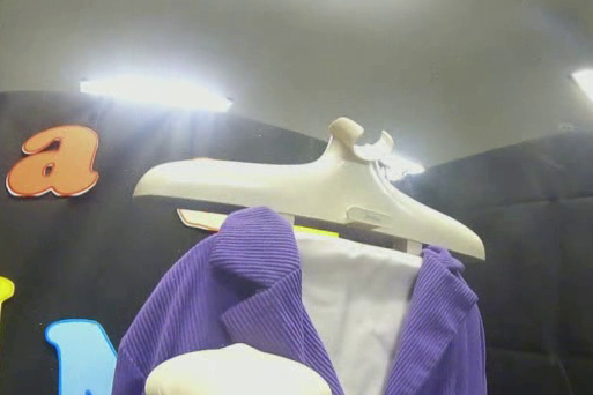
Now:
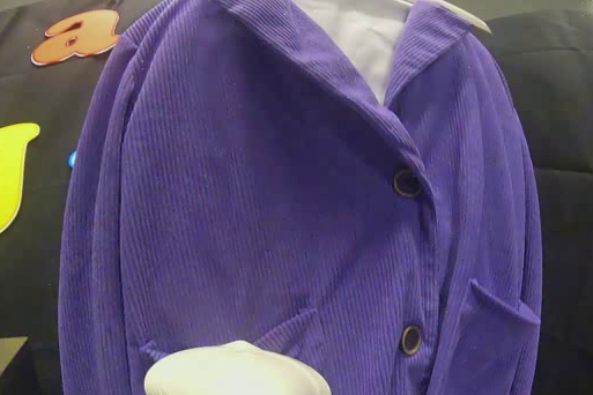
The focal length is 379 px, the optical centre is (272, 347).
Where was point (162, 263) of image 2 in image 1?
out of view
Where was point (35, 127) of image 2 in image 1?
[9, 285]
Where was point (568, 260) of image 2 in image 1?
out of view
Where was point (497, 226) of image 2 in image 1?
out of view
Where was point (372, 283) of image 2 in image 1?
out of view
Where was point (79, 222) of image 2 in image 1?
out of view
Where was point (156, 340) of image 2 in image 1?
out of view
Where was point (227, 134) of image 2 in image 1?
out of view
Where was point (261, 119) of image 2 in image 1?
out of view
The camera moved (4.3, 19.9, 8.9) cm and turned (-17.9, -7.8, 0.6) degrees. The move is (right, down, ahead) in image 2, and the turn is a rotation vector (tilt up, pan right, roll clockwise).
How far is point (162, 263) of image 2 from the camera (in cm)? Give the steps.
Match in image 1: out of view, so can't triangulate
Depth by eye ~ 22.0 cm
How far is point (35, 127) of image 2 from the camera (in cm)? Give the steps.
Match in image 1: (9, 285)
Lens distortion: too large to triangulate
Depth by eye ~ 57.3 cm
